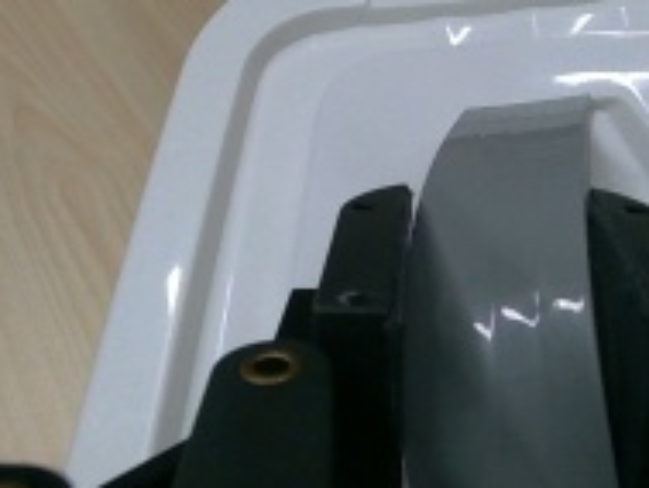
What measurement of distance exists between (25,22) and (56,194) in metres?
0.111

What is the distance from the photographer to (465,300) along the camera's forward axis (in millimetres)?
86

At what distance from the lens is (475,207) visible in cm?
9.5

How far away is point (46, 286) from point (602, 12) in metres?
0.205

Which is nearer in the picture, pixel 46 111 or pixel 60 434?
pixel 60 434

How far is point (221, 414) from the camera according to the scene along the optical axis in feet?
0.215

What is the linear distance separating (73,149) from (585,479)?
26.8cm

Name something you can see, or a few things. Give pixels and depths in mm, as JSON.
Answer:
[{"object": "grey handle", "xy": [513, 297], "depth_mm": 85}]

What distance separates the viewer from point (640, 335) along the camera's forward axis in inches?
2.80

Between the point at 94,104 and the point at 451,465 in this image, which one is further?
the point at 94,104

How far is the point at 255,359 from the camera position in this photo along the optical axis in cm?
7.3

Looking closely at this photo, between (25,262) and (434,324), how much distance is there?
22.4 centimetres

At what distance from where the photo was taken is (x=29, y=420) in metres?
0.243

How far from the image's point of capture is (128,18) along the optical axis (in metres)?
0.345

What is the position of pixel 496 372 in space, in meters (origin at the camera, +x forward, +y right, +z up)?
(0.081, 0.019, -0.014)

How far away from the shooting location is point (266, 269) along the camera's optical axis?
194 mm

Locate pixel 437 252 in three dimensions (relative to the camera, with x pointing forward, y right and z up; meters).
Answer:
(0.091, 0.014, -0.001)

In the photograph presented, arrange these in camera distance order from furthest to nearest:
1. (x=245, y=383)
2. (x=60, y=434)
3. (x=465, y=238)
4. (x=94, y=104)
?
(x=94, y=104) > (x=60, y=434) > (x=465, y=238) > (x=245, y=383)
